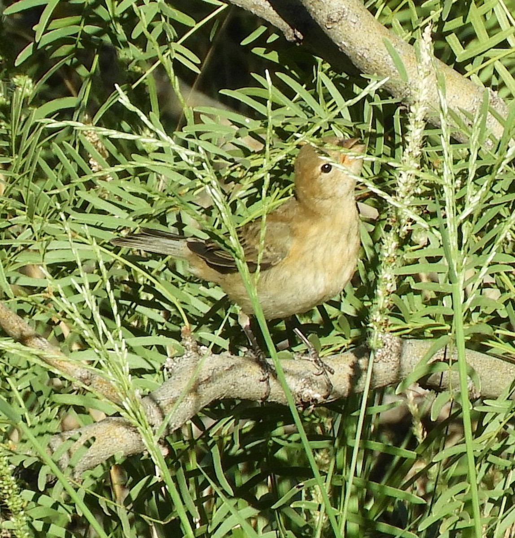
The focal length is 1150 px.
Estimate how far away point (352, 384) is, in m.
0.364
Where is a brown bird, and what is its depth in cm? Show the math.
Location: (288, 239)
Endpoints: (199, 277), (355, 206)
Apparent span = √((355 − 199)² + (277 − 206)²) = 171 px
True span ≈ 6.3 cm
Depth = focal length × true span ÷ apparent span = 1150 × 6.3 ÷ 171 = 42.4 cm
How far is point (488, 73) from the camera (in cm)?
38.1
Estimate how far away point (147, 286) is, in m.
0.373
